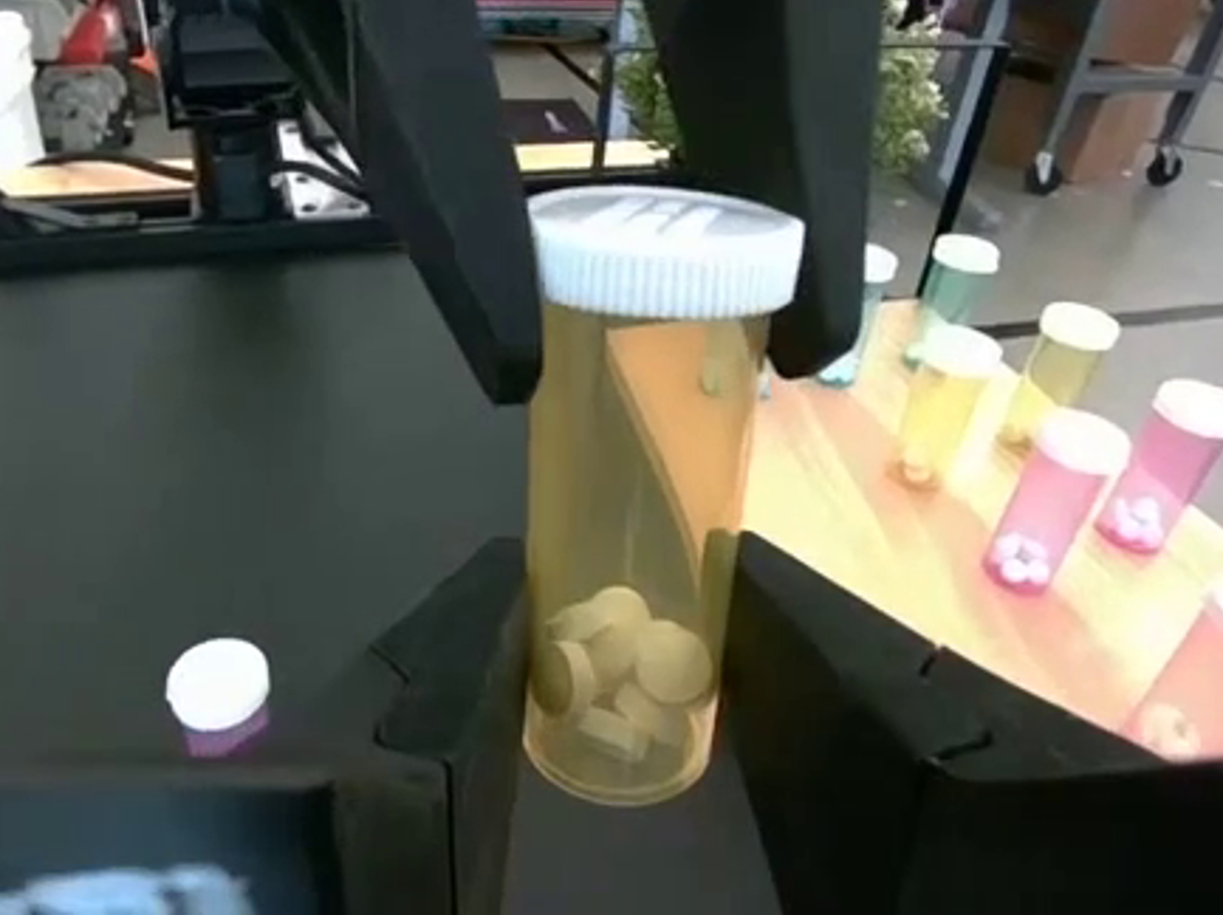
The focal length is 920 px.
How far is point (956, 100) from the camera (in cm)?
310.2
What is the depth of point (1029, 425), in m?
0.381
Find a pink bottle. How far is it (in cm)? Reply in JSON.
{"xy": [1196, 422], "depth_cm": 30.6}
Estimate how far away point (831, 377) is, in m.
0.413
